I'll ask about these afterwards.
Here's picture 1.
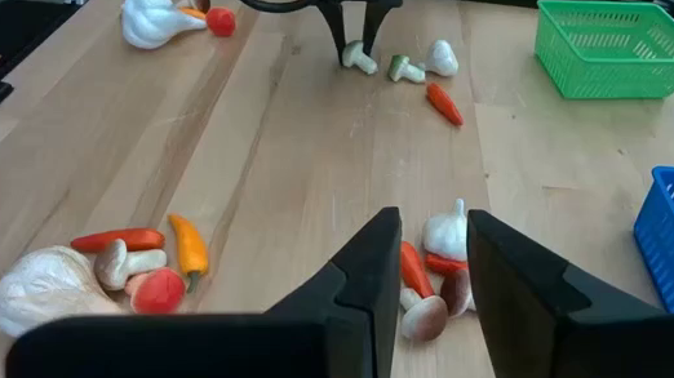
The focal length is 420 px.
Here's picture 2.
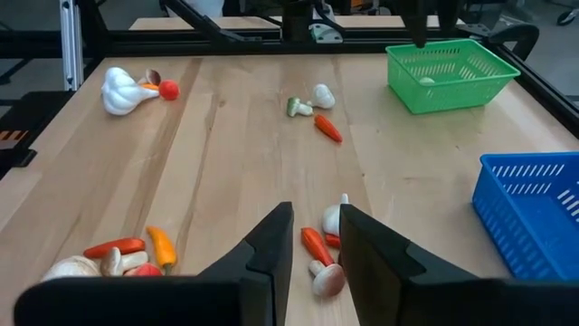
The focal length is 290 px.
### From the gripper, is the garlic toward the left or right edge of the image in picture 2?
left

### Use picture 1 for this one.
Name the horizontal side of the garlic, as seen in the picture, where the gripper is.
left

